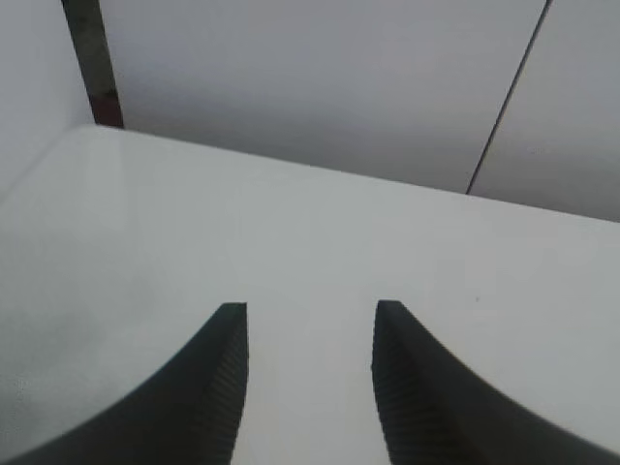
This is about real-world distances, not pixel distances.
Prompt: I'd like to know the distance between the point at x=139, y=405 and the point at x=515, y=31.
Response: 19.3 in

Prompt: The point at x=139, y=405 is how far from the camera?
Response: 3.0 in

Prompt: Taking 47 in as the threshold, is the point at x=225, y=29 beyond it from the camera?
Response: No

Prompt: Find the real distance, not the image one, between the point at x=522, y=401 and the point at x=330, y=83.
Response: 13.6 in

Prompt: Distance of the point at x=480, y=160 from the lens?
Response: 22.4 in

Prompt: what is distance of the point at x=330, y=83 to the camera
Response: 20.7 in

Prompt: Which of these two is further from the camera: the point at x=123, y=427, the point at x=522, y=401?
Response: The point at x=522, y=401

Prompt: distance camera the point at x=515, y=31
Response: 18.4 in

